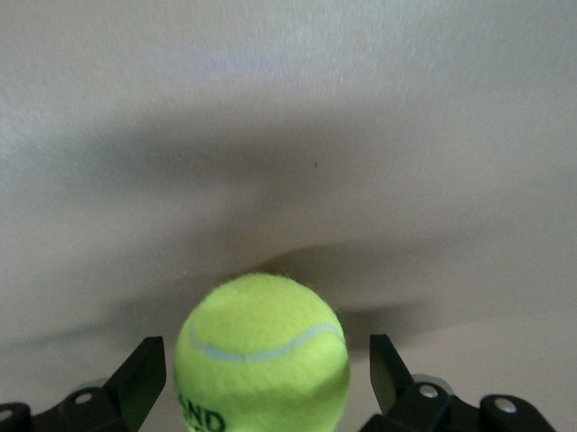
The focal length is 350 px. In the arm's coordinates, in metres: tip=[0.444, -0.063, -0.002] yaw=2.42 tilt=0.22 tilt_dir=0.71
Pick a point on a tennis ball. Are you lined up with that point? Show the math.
Tennis ball: at (261, 355)
Spot straight below the gripper: (268, 335)
Offset right in the picture ≈ 0.003 m
Offset up in the picture ≈ 0.032 m (as if seen from straight overhead; perspective puts the point's pixel below the landing spot)
Picture right, in the arm's axes = (cos(yaw), sin(yaw)) = (cos(2.42), sin(2.42)) = (-0.751, 0.661)
Picture up, in the arm's axes = (-sin(yaw), cos(yaw)) = (-0.661, -0.751)
Move = offset right · picture right + offset up · picture up = 0.003 · (-0.751, 0.661) + 0.032 · (-0.661, -0.751) = (-0.023, -0.022) m
New position = tip + move = (0.444, -0.063) + (-0.023, -0.022) = (0.421, -0.085) m
Distance to move = √((-0.023)² + (-0.022)²) = 0.032 m
Lined up (within 0.02 m)? 0.032 ≥ 0.02, so no
